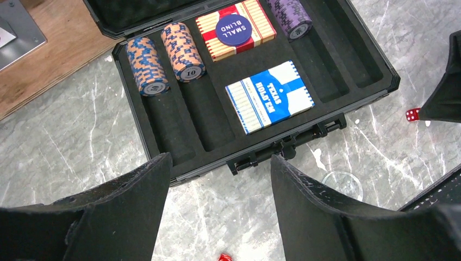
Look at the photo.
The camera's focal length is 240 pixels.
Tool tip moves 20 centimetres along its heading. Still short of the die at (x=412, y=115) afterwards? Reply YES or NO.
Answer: NO
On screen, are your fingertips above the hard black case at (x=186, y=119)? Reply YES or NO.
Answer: NO
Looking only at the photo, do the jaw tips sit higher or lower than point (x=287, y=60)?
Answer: lower
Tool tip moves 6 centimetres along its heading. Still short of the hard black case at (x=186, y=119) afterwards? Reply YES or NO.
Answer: YES
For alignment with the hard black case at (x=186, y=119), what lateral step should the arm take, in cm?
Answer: 4.8 centimetres left
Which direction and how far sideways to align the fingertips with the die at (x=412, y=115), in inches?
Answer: 10.8 inches right
